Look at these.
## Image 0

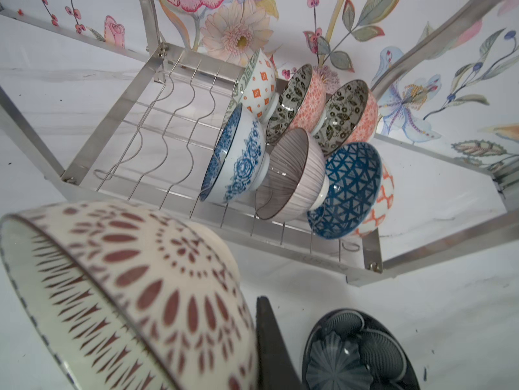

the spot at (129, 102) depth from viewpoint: 30 centimetres
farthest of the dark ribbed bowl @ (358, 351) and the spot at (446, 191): the spot at (446, 191)
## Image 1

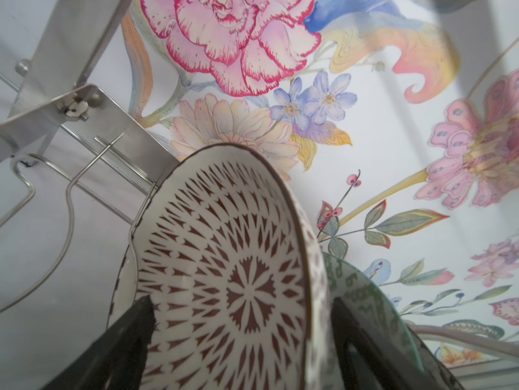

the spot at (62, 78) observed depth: 10 centimetres
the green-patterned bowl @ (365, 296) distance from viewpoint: 13 centimetres
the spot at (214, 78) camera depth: 19 centimetres
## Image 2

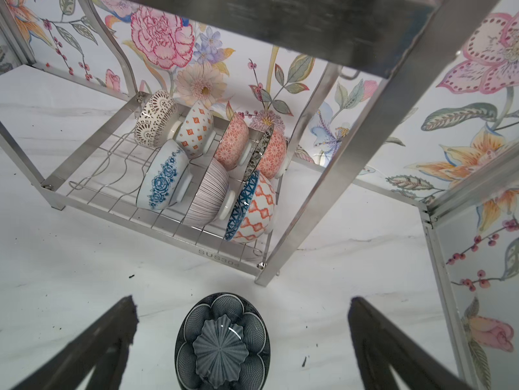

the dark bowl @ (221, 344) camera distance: 30 centimetres
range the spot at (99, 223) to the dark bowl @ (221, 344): 28 centimetres
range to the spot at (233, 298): 30 centimetres
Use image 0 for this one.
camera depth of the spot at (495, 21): 35 centimetres
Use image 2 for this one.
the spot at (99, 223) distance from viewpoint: 36 centimetres
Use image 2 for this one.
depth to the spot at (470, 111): 44 centimetres
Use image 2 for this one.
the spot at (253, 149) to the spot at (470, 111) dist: 41 centimetres
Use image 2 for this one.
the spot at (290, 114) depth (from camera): 53 centimetres
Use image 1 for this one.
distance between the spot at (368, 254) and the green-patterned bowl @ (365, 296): 24 centimetres
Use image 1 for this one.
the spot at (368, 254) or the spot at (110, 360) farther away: the spot at (368, 254)
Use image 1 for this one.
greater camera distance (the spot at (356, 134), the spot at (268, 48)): the spot at (356, 134)
